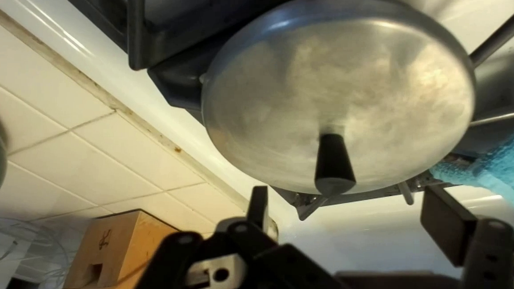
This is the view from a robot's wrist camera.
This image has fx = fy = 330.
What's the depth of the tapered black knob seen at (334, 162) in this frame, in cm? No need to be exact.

18

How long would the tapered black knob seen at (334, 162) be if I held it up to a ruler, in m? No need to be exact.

0.04

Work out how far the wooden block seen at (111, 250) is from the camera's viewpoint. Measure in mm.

375

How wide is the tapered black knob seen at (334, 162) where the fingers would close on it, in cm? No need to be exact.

2

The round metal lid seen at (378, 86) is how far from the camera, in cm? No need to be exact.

16

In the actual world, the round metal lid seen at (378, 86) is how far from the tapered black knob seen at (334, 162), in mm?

45

